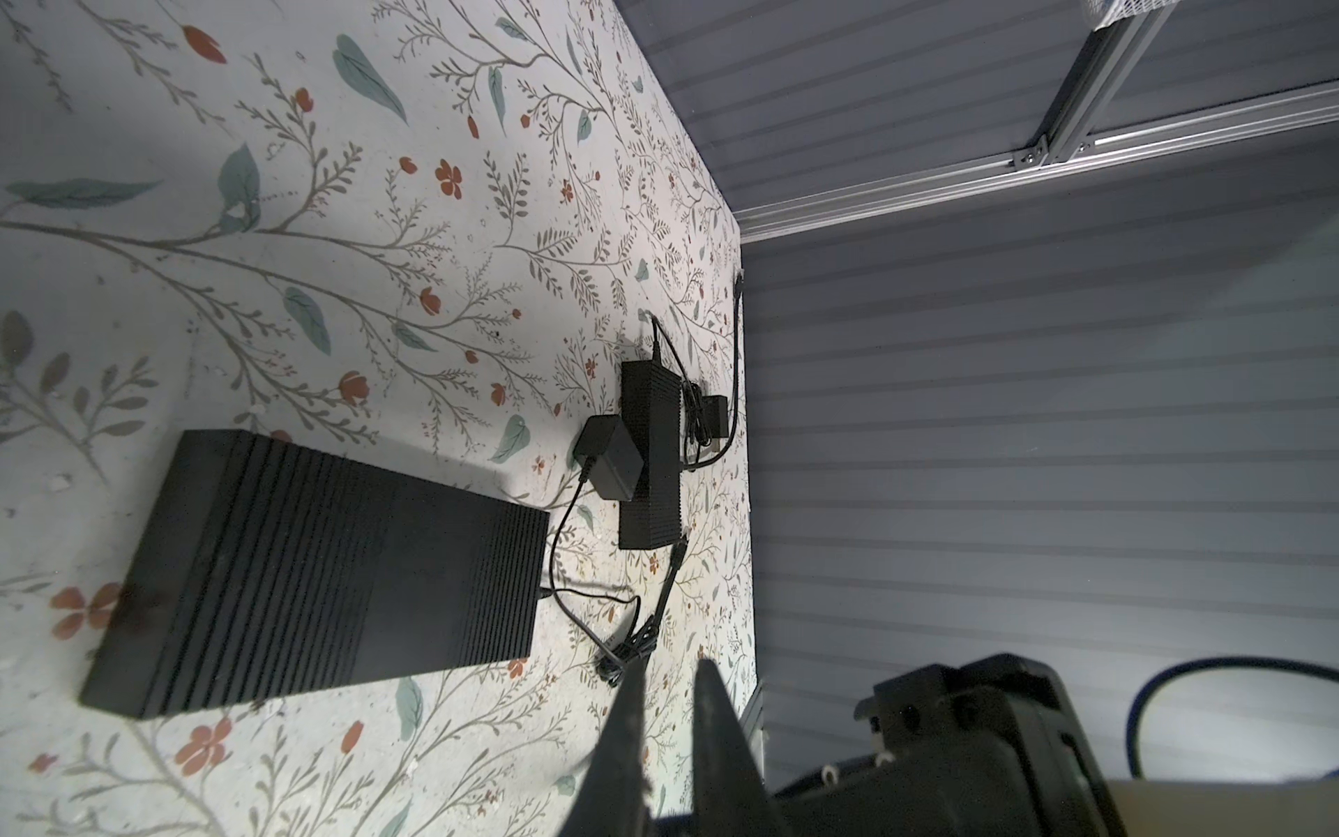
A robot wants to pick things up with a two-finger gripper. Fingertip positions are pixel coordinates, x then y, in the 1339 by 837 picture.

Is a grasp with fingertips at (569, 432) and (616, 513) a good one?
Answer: Yes

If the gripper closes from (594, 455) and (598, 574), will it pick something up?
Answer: No

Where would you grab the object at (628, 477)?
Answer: [[598, 400], [598, 516]]

